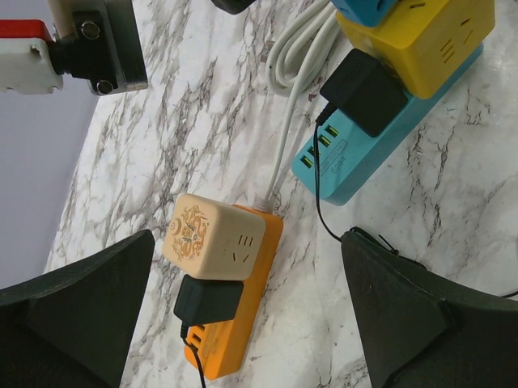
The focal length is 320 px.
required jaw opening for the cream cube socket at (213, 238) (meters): 0.08
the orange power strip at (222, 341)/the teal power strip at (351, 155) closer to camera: teal power strip
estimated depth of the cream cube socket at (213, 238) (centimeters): 23
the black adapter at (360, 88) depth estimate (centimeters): 19
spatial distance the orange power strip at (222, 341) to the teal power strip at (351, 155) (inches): 8
